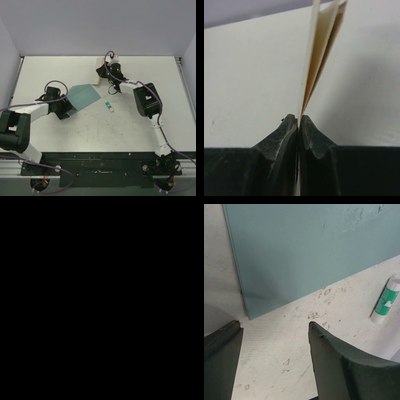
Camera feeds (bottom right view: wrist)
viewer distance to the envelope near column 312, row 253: 15.1cm
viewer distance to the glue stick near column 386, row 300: 27.0cm
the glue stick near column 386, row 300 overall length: 8.1cm
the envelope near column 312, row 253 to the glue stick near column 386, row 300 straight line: 18.4cm
